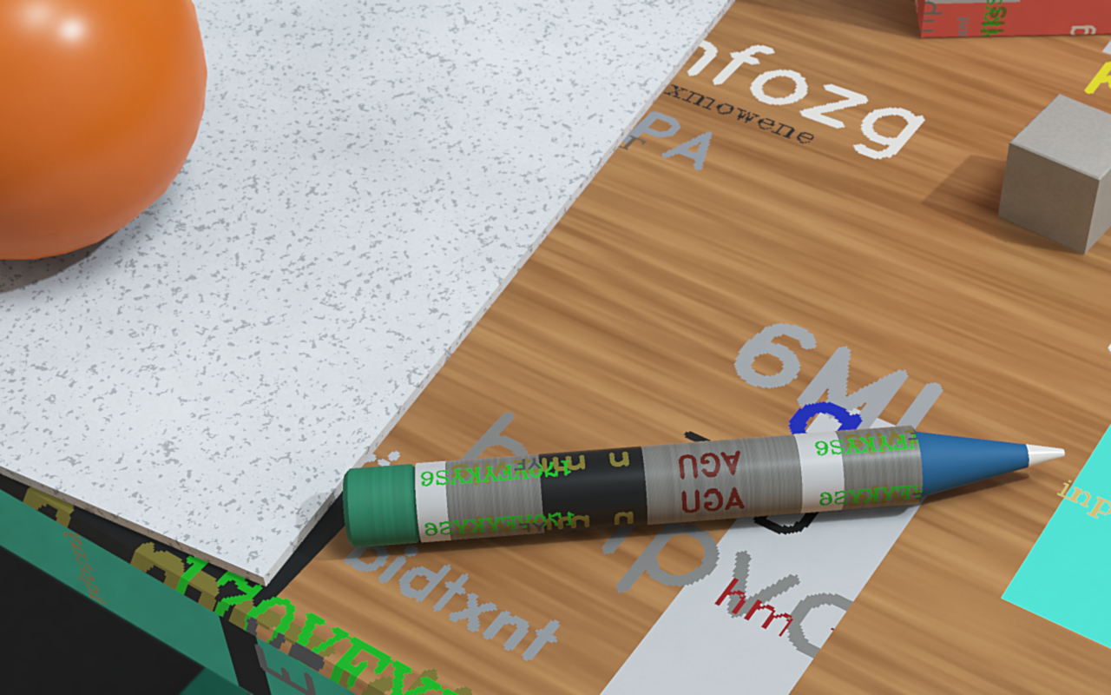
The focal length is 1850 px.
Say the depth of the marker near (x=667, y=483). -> Maybe 347 millimeters.
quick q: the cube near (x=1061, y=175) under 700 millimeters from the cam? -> yes
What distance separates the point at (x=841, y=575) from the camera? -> That's 346 millimeters.
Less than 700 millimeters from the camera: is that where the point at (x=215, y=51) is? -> yes
